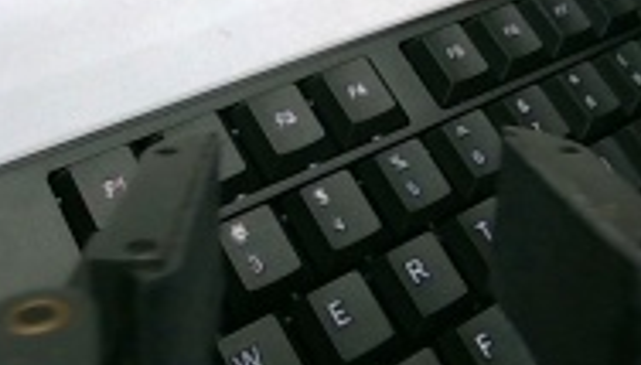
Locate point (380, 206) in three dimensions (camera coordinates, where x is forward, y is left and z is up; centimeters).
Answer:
(15.5, -1.2, -0.5)

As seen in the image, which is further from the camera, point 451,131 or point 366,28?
point 366,28

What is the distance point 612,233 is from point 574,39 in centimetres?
12.6

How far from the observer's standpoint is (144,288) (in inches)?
2.76

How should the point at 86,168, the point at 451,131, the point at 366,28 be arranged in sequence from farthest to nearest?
the point at 366,28, the point at 451,131, the point at 86,168

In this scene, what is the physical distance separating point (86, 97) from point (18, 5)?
1.21 inches

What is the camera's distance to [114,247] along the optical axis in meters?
0.075

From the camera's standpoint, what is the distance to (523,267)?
0.319 ft

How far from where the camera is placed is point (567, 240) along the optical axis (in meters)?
0.085

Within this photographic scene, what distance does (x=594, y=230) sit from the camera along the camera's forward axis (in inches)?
3.13

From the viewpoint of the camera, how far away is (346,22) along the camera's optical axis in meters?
0.201

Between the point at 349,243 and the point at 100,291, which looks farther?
the point at 349,243

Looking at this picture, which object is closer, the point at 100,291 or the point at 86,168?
the point at 100,291

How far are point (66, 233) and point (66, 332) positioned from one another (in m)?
0.073

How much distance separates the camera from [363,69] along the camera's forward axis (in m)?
0.165

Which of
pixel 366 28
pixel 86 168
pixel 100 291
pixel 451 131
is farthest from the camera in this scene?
pixel 366 28

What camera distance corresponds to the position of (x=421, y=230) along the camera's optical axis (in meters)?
0.157

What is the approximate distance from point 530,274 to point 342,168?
63 millimetres

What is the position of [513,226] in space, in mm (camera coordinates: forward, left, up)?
(99, -25, -6)

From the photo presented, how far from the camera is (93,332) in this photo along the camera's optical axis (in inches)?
2.59

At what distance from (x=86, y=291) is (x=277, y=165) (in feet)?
0.265

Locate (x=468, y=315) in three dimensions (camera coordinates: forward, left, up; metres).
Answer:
(0.152, -0.030, -0.027)
